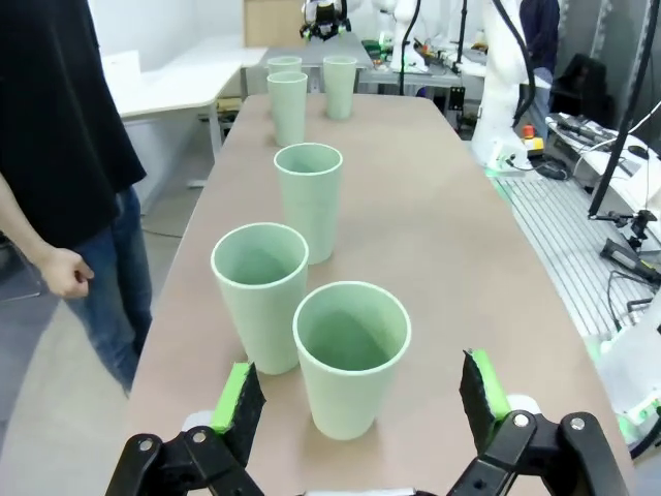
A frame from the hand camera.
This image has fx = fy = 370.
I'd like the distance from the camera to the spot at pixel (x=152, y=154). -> 225.4 centimetres
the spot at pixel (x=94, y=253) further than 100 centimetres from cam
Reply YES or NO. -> NO
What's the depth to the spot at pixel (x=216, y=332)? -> 45.8 centimetres
